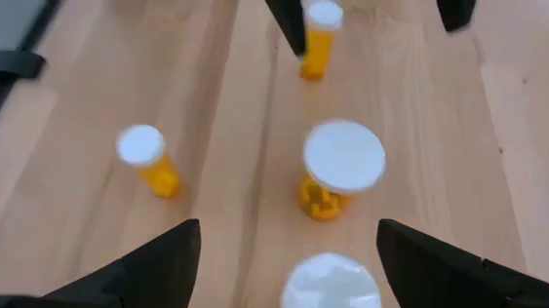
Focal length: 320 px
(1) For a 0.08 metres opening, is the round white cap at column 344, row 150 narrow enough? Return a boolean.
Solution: True
